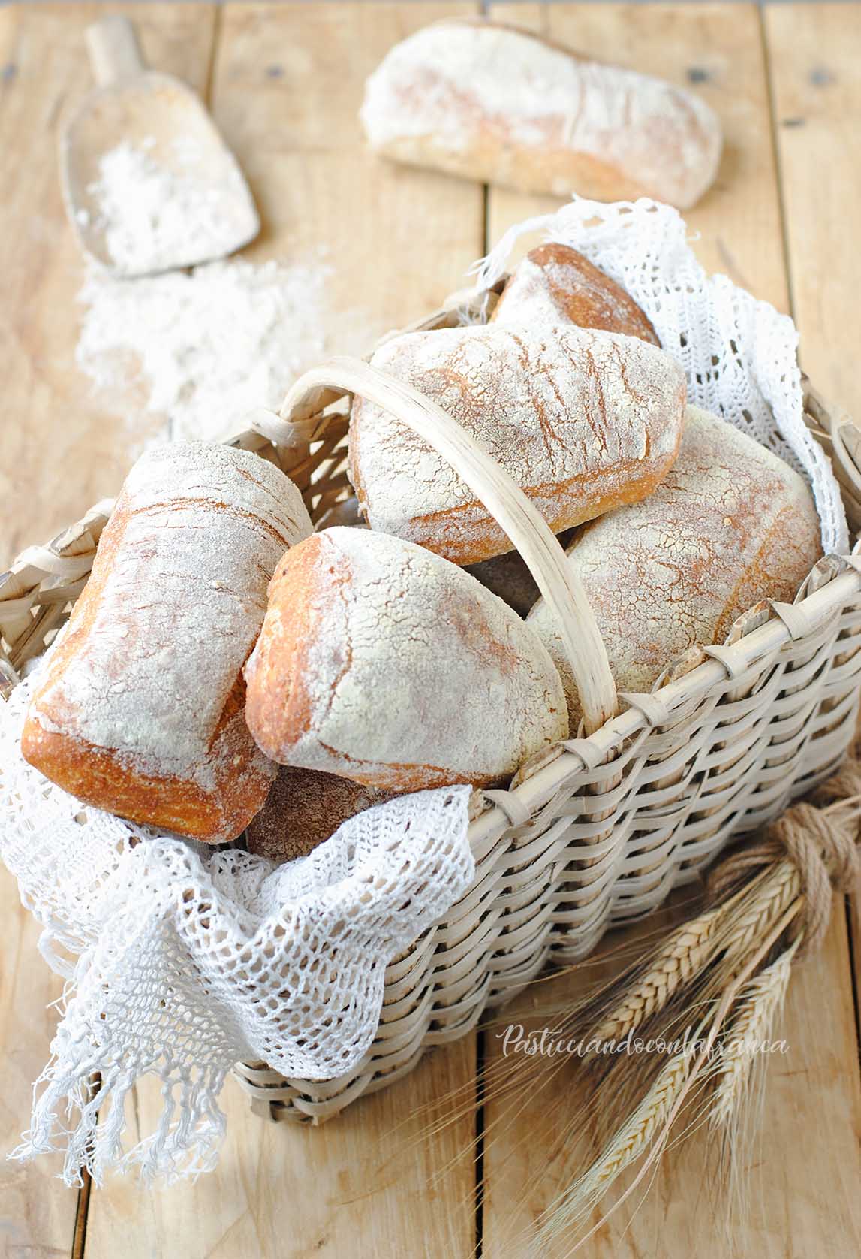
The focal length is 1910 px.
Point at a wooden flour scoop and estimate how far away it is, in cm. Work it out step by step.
Position in the image: (149, 167)
Edges: (93, 24), (189, 266)
Size in the image = sqrt((189 - 93)^2 + (266 - 24)^2) = 260 px
True size: about 14.4 cm
Depth = focal length * true size / size in the image = 1910 * 14.4 / 260 = 105.8 cm
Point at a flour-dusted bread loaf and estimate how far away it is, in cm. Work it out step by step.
Position in the image: (169, 646)
Edges: (127, 816), (218, 446)
Size in the image = sqrt((218 - 127)^2 + (816 - 446)^2) = 381 px
True size: about 13.1 cm
Depth = focal length * true size / size in the image = 1910 * 13.1 / 381 = 65.7 cm
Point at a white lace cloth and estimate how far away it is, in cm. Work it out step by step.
Position in the image: (699, 330)
Edges: (573, 199), (847, 549)
Size in the image = sqrt((847 - 573)^2 + (549 - 199)^2) = 444 px
True size: about 18.7 cm
Depth = focal length * true size / size in the image = 1910 * 18.7 / 444 = 80.4 cm
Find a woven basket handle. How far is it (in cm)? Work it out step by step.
Position in the image: (492, 499)
Edges: (344, 357), (615, 711)
Size in the image = sqrt((615 - 344)^2 + (711 - 357)^2) = 446 px
True size: about 14.9 cm
Depth = focal length * true size / size in the image = 1910 * 14.9 / 446 = 63.8 cm
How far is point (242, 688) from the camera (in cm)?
66.1
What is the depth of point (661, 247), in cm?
80.6
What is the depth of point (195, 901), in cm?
63.3
